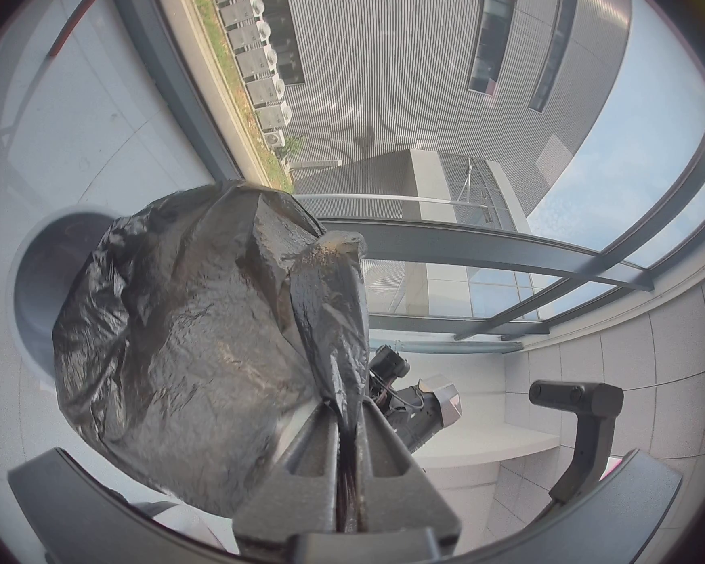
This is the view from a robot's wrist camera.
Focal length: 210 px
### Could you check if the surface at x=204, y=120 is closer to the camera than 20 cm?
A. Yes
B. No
B

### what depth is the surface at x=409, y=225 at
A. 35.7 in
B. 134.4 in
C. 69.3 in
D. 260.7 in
A

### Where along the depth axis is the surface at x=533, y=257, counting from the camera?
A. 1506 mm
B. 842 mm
B

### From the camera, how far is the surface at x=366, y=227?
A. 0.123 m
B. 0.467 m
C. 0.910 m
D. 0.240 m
C

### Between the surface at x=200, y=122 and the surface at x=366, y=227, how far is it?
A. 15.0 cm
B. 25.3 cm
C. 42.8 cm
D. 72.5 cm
D

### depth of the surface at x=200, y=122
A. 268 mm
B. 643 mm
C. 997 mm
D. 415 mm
D

